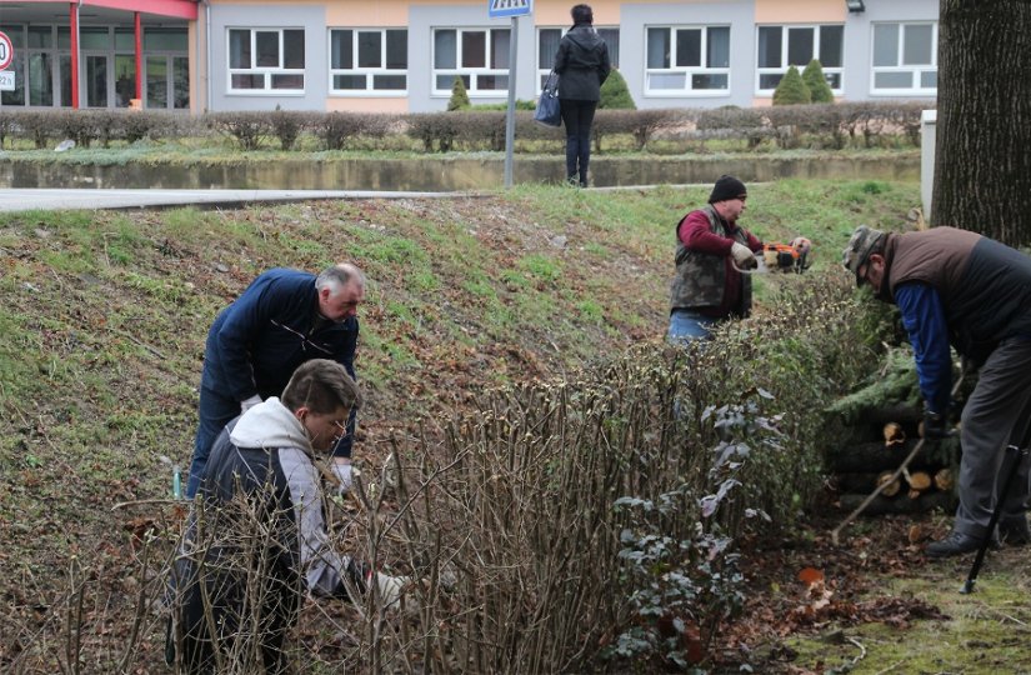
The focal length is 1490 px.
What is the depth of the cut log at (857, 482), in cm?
784.8
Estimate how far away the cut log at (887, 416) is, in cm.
771.5
